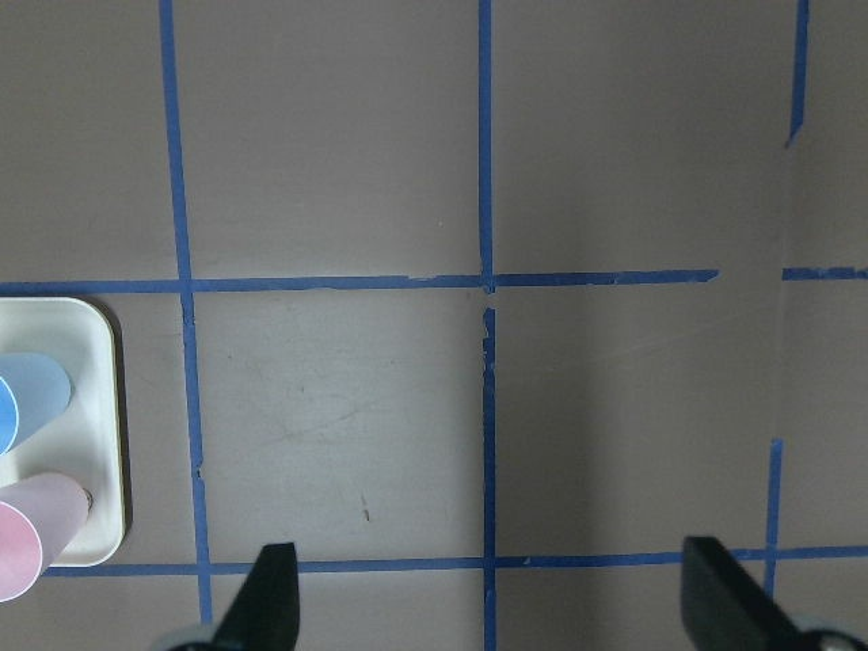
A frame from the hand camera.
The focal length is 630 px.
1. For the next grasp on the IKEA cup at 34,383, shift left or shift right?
Left.
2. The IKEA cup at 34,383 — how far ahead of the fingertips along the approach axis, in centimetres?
29.3 centimetres.
